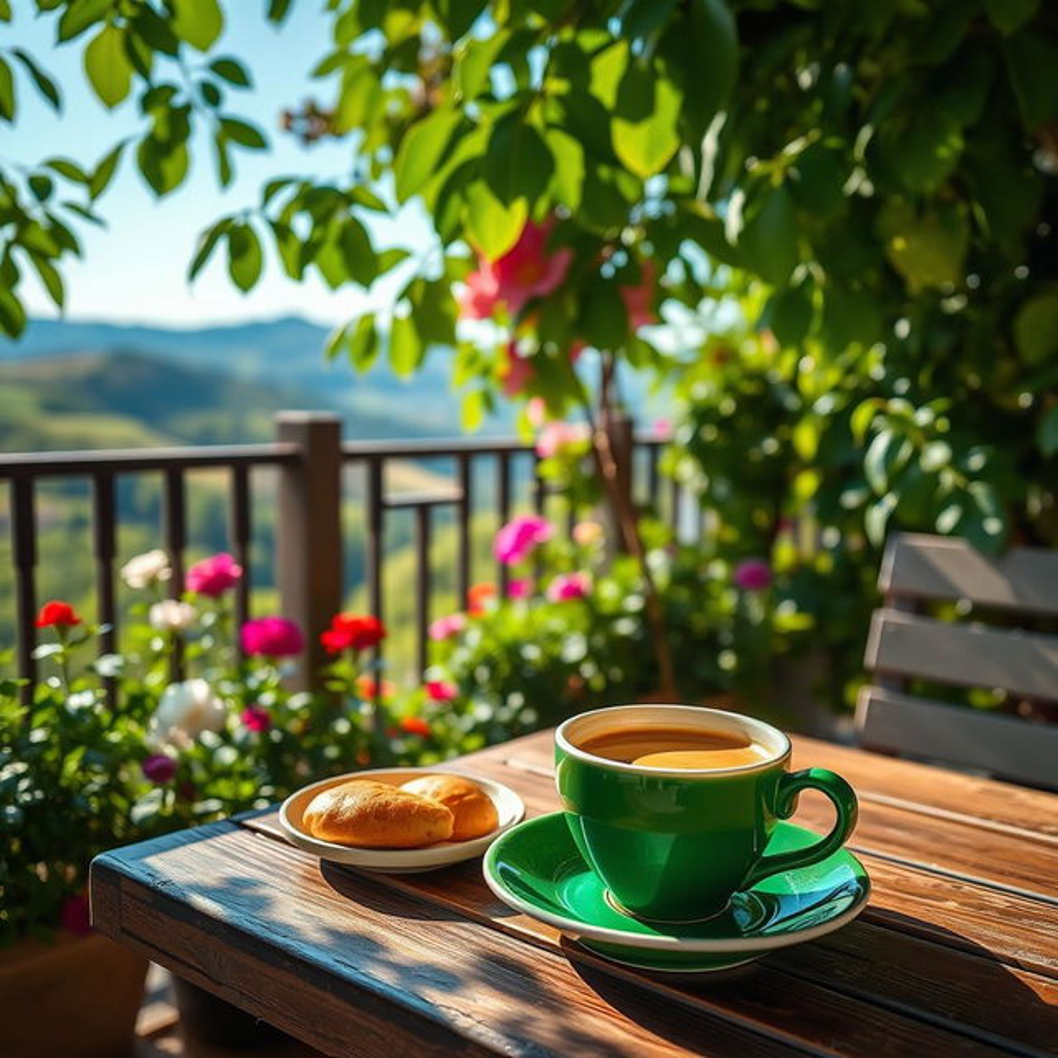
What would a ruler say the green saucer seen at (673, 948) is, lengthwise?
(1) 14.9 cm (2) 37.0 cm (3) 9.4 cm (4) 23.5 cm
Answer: (1) 14.9 cm
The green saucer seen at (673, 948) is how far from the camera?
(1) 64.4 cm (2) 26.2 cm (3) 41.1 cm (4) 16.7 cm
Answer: (1) 64.4 cm
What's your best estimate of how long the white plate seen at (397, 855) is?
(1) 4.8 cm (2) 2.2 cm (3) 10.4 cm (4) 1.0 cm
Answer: (3) 10.4 cm
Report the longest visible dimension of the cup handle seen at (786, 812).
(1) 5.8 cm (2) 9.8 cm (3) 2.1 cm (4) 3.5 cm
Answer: (1) 5.8 cm
